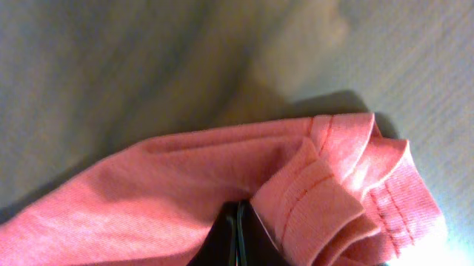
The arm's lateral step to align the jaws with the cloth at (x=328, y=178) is 1.2in right.
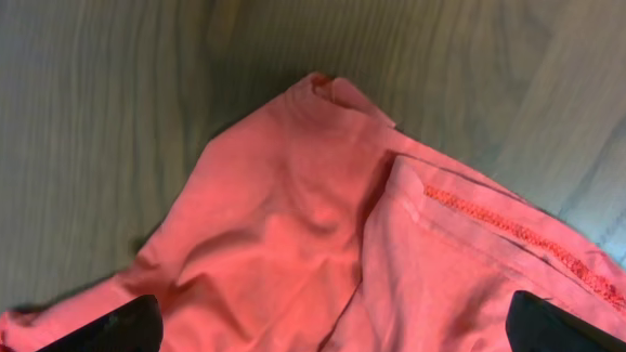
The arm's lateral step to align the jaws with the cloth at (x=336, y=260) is 0.1in right.
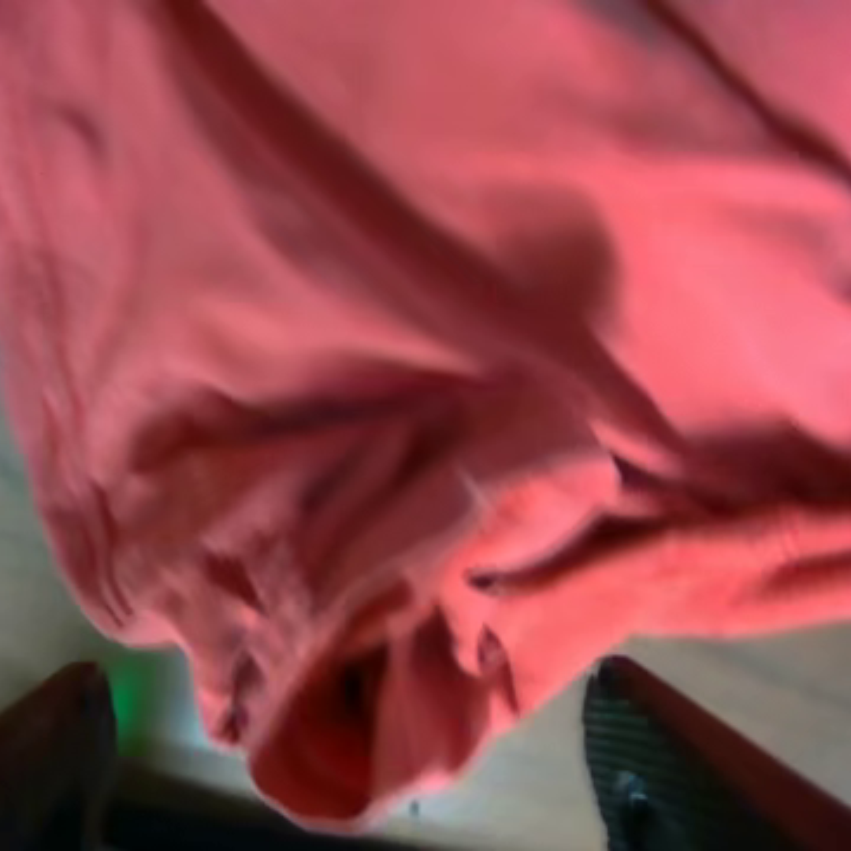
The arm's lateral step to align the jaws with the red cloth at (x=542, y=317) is 1.7in right.
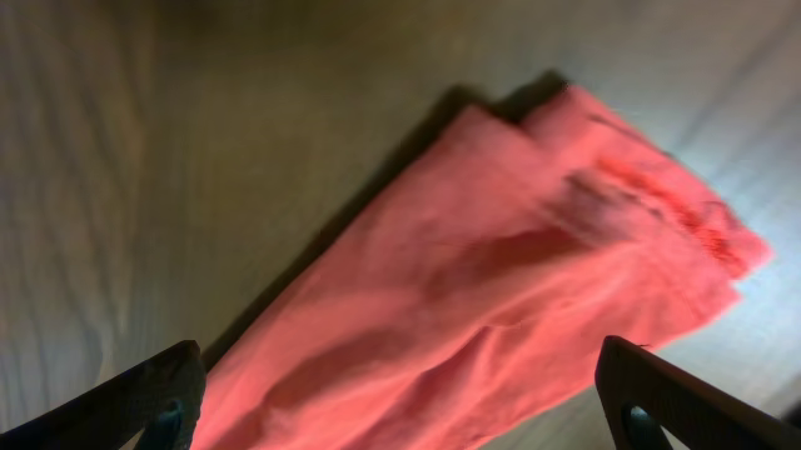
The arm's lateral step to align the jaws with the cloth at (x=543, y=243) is 2.7in right.
